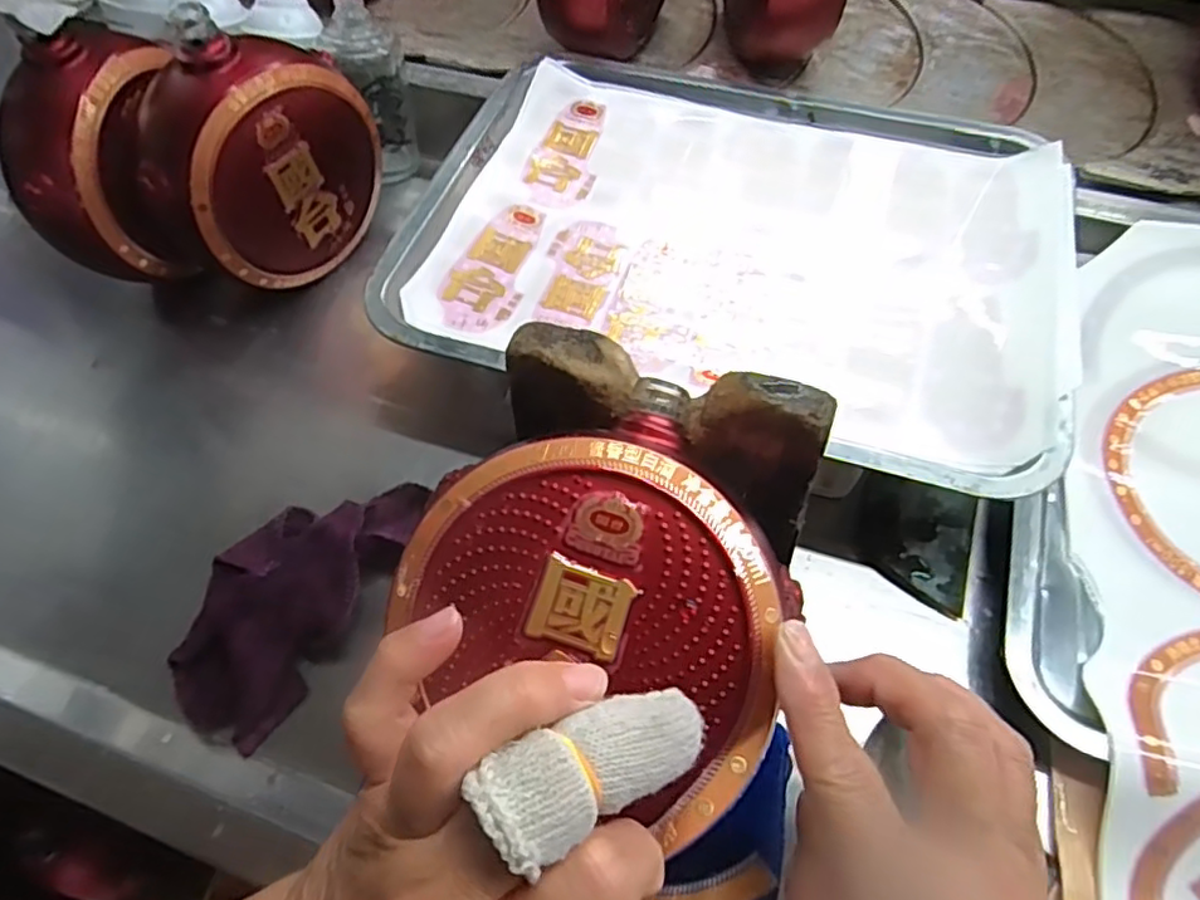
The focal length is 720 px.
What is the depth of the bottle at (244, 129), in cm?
42.5
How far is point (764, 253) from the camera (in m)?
0.386
